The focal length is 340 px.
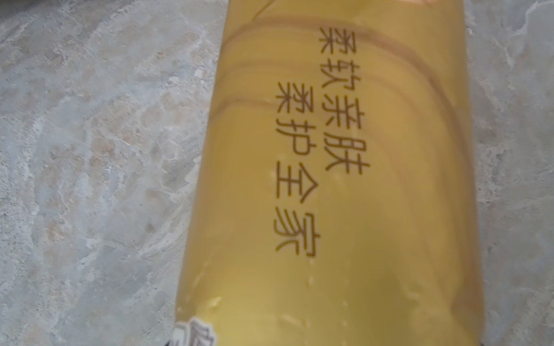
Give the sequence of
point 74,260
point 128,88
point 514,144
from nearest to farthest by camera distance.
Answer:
point 514,144 < point 74,260 < point 128,88

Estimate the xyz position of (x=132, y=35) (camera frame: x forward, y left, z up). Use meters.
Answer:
(0.233, 0.094, 0.085)

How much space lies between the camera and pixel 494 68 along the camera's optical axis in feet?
0.566

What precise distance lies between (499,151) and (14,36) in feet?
1.048

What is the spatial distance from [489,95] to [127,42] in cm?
22.6

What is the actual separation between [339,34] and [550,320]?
152 millimetres

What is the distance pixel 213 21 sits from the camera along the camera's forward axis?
0.728 feet

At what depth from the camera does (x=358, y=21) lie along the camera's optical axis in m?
0.093

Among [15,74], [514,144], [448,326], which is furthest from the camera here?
[15,74]

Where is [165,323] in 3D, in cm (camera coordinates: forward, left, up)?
(18.0, 5.3, -6.8)

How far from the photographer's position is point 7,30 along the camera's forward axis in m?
0.256

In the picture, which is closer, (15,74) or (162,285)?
(162,285)

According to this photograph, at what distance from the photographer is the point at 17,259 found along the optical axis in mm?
208

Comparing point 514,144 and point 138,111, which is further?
point 138,111

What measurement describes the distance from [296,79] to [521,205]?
138 mm

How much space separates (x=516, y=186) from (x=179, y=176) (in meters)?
0.180

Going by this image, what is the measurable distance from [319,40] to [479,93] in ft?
0.420

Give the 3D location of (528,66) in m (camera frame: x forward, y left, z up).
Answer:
(0.168, -0.142, 0.056)

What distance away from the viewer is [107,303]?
0.622 ft

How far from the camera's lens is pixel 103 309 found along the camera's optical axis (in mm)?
189

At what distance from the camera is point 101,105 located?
22.4 cm

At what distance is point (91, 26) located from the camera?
0.242 m

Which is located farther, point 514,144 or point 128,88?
point 128,88
